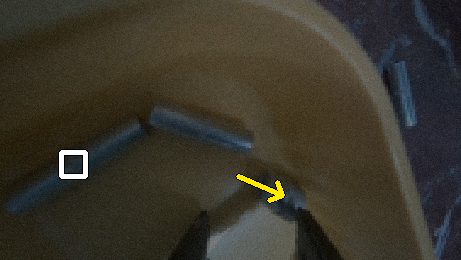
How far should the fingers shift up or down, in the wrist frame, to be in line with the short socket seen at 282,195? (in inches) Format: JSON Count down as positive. {"down_in": -0.3}
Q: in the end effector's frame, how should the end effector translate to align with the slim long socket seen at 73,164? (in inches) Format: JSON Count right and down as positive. {"right_in": -2.5, "down_in": -1.5}
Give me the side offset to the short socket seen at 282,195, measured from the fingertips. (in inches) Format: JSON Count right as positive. {"right_in": 0.6}
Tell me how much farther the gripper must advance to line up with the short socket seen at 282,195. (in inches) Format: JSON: {"value_in": 0.3}
